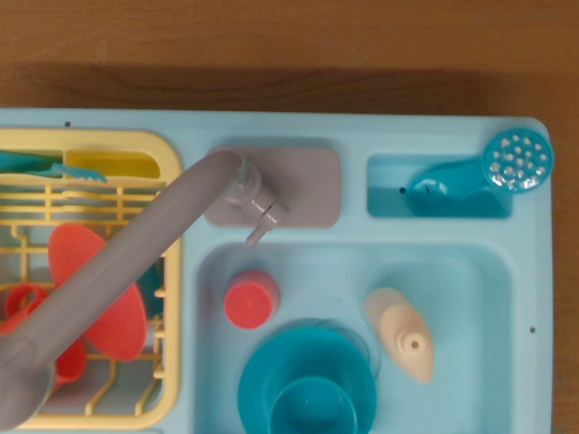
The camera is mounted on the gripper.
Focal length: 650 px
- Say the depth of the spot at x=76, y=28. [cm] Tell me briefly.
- 51.2 cm.
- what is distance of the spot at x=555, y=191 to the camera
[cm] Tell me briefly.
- 52.0 cm from the camera.
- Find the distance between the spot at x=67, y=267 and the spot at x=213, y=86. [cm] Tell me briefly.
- Looks like 18.1 cm.
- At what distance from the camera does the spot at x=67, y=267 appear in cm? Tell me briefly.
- Estimated at 43.1 cm.
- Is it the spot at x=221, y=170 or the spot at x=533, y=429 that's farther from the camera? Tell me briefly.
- the spot at x=533, y=429
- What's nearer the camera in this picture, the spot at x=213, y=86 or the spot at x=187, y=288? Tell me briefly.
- Looks like the spot at x=187, y=288.
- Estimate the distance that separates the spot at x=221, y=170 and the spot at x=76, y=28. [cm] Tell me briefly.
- Somewhere around 30.8 cm.
